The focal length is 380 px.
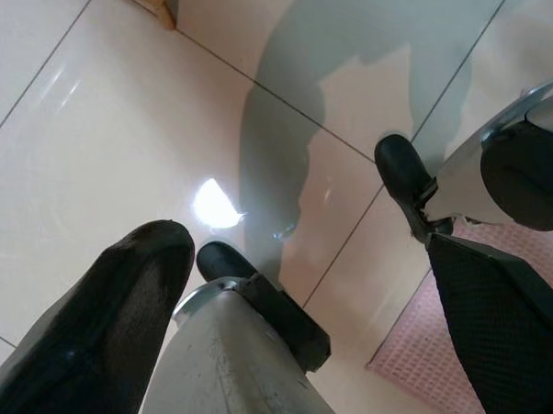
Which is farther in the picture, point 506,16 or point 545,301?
point 506,16

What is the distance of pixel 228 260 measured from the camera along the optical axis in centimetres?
58.7

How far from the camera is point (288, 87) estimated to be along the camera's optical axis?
0.599m

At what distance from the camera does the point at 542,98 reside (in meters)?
0.291

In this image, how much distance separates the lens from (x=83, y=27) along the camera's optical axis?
579mm

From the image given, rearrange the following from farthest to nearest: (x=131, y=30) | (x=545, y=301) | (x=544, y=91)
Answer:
(x=131, y=30), (x=544, y=91), (x=545, y=301)

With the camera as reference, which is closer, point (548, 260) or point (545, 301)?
point (545, 301)

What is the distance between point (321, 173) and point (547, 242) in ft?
1.251

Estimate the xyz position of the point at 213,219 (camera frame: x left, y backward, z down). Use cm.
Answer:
(9.9, -59.6, 2.1)

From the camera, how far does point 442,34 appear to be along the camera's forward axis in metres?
0.616

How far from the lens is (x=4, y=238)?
58.5cm

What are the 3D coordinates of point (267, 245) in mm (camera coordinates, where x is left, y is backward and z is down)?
(14, -601, 62)

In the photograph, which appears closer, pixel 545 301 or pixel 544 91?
pixel 545 301

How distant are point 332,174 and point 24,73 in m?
0.510

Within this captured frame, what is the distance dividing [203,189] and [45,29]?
0.350m

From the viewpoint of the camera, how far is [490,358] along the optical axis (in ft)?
0.250

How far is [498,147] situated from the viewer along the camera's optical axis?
0.284m

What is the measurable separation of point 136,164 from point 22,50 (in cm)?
25.2

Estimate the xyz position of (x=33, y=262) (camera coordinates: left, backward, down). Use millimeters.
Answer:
(379, -584, 88)

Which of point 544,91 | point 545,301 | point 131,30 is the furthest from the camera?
point 131,30

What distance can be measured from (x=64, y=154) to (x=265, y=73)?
341 millimetres

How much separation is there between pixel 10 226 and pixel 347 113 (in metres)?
0.562

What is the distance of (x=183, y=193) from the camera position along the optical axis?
59.1 centimetres
